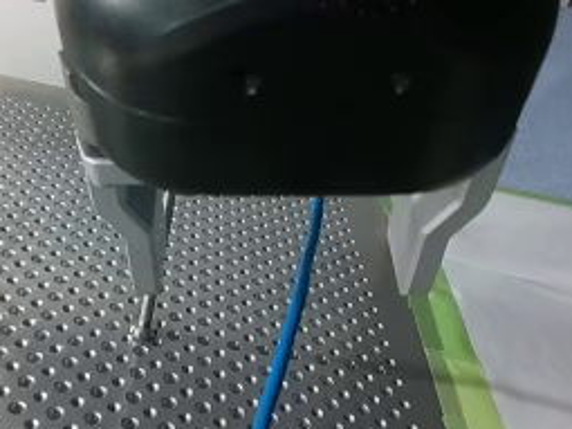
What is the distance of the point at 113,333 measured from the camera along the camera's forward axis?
1.369 ft

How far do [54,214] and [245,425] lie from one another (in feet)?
0.798

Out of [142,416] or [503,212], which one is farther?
[503,212]

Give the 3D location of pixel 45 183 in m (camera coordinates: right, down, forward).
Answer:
(-0.200, -0.027, 0.558)

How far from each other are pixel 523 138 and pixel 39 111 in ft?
2.128

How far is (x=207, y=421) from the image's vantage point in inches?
14.76

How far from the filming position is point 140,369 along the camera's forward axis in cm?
39.7

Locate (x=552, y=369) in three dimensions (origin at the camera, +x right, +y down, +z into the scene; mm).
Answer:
(201, 117, 530)

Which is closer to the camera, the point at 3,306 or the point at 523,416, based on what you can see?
the point at 3,306

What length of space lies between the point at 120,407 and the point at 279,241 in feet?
0.793

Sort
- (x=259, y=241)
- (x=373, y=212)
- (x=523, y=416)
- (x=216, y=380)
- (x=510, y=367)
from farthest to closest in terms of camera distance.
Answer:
1. (x=373, y=212)
2. (x=259, y=241)
3. (x=510, y=367)
4. (x=523, y=416)
5. (x=216, y=380)

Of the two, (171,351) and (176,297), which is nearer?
(171,351)

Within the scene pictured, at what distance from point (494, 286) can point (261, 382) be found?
0.940 ft

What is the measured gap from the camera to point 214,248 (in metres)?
0.538

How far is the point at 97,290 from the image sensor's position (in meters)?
0.451

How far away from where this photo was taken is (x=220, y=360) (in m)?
0.423

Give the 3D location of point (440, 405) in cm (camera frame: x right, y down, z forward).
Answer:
(10.0, 12.3, 44.5)

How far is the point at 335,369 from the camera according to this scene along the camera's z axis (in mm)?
447

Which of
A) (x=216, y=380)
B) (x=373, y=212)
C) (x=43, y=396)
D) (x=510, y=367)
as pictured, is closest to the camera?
(x=43, y=396)

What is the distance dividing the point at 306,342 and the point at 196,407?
0.106 meters

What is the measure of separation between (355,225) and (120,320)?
0.913 ft

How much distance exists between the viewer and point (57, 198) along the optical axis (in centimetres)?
54.1

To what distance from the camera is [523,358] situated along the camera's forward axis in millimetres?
531
